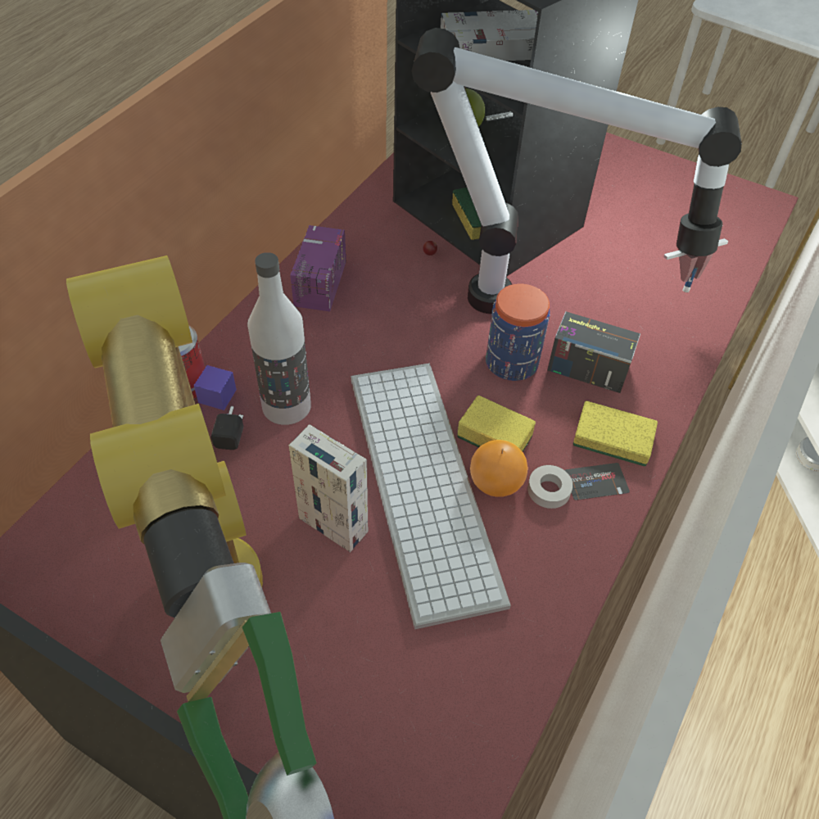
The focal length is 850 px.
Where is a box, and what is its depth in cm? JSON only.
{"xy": [330, 487], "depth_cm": 107.5}
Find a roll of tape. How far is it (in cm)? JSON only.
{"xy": [545, 495], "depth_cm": 122.0}
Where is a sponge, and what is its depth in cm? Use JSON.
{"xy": [615, 433], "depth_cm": 128.3}
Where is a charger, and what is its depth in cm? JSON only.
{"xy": [227, 431], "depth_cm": 125.4}
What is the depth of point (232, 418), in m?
1.268
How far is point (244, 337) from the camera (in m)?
1.420
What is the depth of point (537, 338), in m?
1.303
